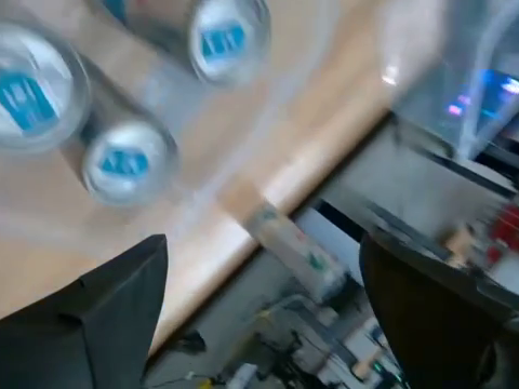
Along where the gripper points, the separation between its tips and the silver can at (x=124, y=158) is 2.8 inches.
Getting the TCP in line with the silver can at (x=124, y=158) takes 2.5 inches to the left and 0.4 inches up.
